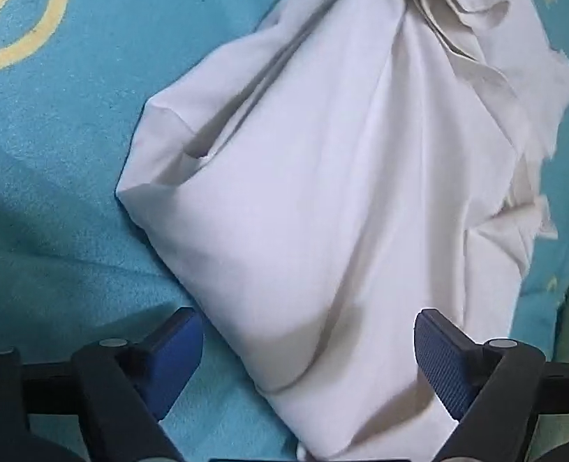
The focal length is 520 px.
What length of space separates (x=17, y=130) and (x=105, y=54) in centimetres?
4.8

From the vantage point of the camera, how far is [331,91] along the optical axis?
0.227 m

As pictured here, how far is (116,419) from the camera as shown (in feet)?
0.245

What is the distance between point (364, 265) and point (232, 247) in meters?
0.069

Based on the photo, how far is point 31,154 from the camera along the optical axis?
0.169m

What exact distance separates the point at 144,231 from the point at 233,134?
0.051 m

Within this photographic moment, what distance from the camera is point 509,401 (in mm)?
77

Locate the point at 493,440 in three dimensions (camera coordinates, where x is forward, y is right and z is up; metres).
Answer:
(0.067, 0.030, -0.031)

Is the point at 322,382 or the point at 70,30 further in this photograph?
the point at 322,382

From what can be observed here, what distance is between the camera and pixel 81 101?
0.598ft

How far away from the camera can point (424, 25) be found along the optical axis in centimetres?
26.5

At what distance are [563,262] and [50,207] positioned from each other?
538 millimetres

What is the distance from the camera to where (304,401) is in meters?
0.219

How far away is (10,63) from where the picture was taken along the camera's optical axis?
0.163 metres

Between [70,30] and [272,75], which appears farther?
[272,75]

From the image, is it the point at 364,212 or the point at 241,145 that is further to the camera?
the point at 364,212

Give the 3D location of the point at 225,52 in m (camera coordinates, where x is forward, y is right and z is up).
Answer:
(0.213, -0.026, 0.076)
